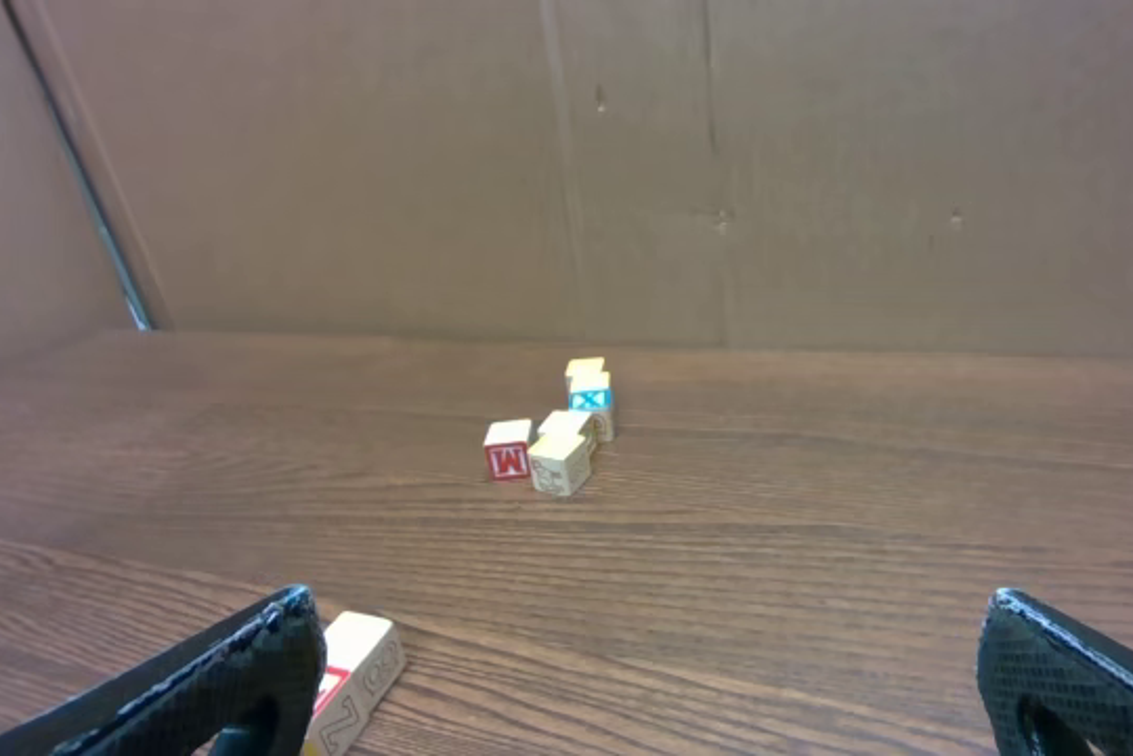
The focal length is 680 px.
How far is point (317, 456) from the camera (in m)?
0.541
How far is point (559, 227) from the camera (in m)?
0.658
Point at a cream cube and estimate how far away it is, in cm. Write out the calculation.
Position in the image: (561, 463)
Endpoints: (560, 433), (560, 494)
Span in pixels = 494 − 433 = 61 px
Physical span ≈ 4.0 cm
Distance from the camera = focal length × physical span ÷ span in pixels = 680 × 4.0 ÷ 61 = 44.6 cm
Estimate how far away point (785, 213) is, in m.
0.579
